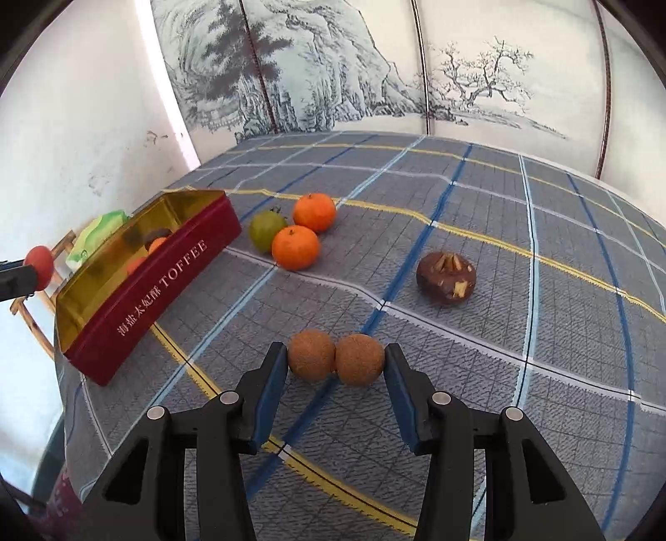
Please identify which of the dark brown fruit at (446, 278) and the green fruit at (267, 230) is nearest the camera. the dark brown fruit
Who's closer to the camera, the surface at (247, 388) or the surface at (398, 301)? the surface at (247, 388)
Give me the depth of the surface at (371, 479). 9.5 cm
How do the surface at (327, 152) and the surface at (506, 216) compare, which is closer to the camera? the surface at (506, 216)
Compute the depth of the surface at (420, 186) in camera coordinates. 28.4 cm
What's the z-distance of the surface at (169, 254) from the camera? 19.5 cm
Find the real distance, not the image one, between the dark brown fruit at (446, 278) and the green fruit at (267, 230). 14.9 cm
